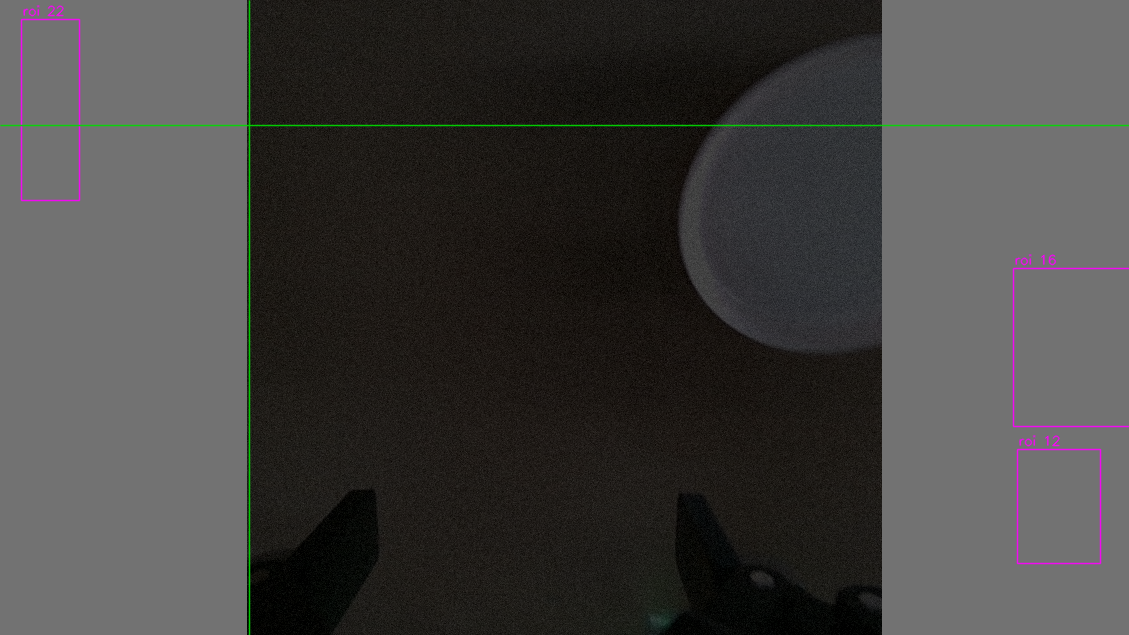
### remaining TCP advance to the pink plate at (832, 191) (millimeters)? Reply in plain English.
The pink plate at (832, 191) lies ahead of the gripper tips, along the gripper axis, by 149 millimetres.

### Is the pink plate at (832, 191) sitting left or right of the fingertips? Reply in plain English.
In the photo, the pink plate at (832, 191) is found to the right of the gripper.

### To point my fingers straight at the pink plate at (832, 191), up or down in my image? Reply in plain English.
To point straight at the pink plate at (832, 191), the robot's hand shifts in its camera picture up.

